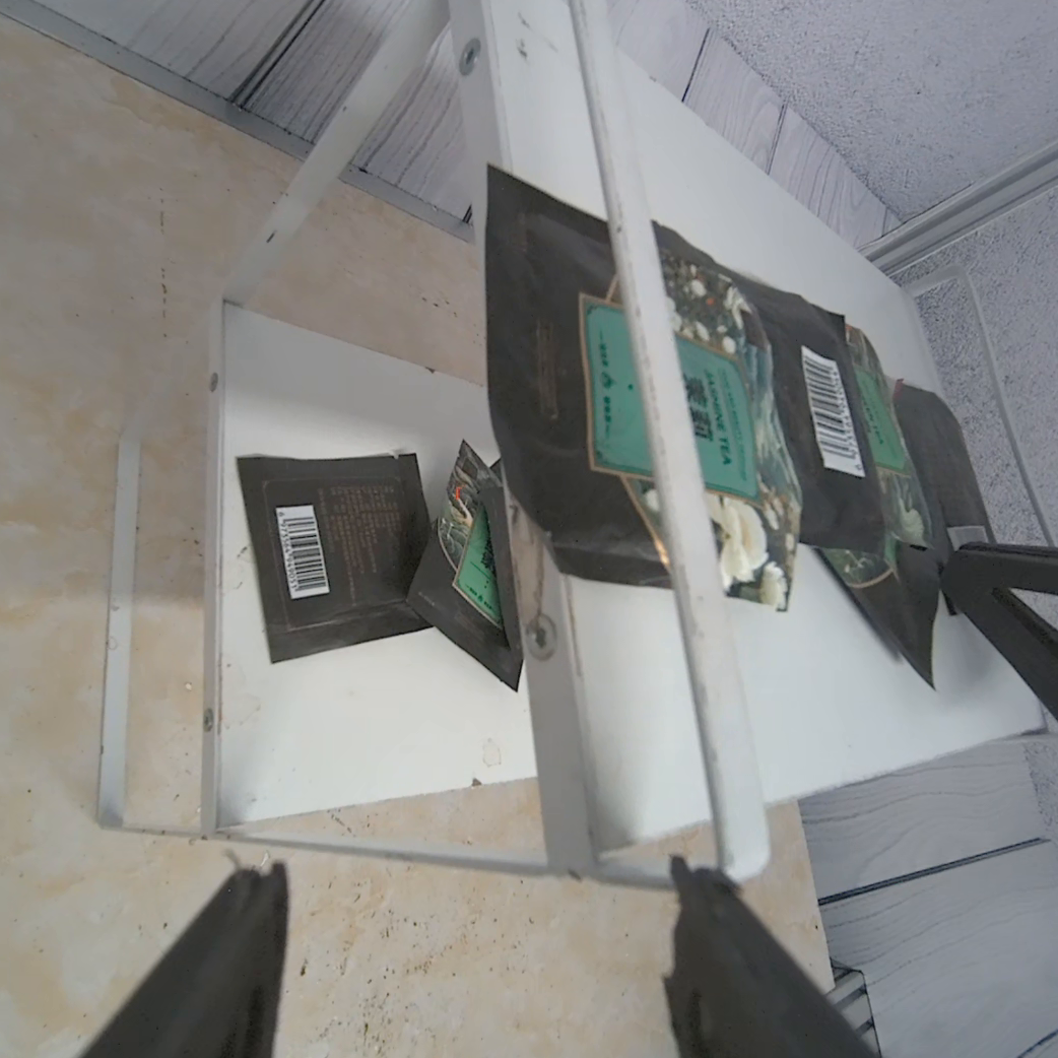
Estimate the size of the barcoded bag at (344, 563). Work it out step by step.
True size ≈ 7.5 cm
Edge pixels: (327, 460), (358, 642)
Apparent size = √((358 - 327)² + (642 - 460)²) = 185 px
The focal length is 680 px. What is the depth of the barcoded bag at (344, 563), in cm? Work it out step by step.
Distance = focal length · true size / apparent size = 680 · 7.5 / 185 = 27.6 cm
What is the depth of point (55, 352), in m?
0.399
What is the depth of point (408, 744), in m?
0.290
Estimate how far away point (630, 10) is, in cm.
50.5
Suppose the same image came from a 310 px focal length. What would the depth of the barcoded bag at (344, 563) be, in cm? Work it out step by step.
Distance = focal length · true size / apparent size = 310 · 7.5 / 185 = 12.6 cm
